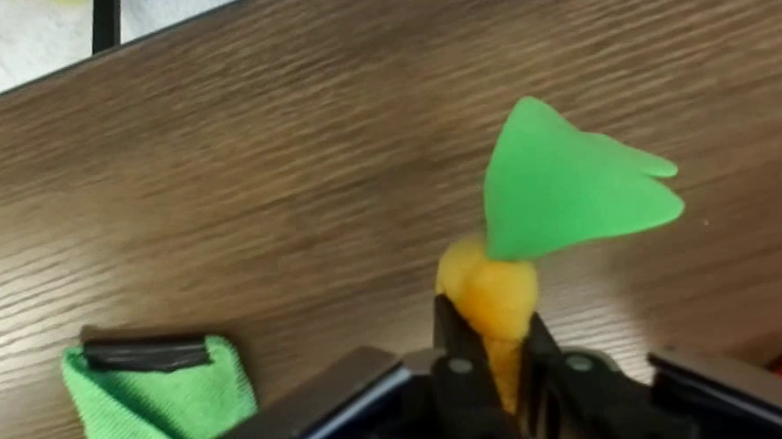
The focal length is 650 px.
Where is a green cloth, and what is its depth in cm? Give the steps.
Pixel: (154, 414)
Endpoints: (84, 430), (251, 388)
Span in the image = sqrt((251 - 84)**2 + (430 - 388)**2) = 172 px
True span ~ 6.9 cm
Depth = focal length * true span / span in the image = 650 * 6.9 / 172 = 26.1 cm
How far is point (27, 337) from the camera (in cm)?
26.3
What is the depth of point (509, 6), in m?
0.198
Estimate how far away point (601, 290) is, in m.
0.246
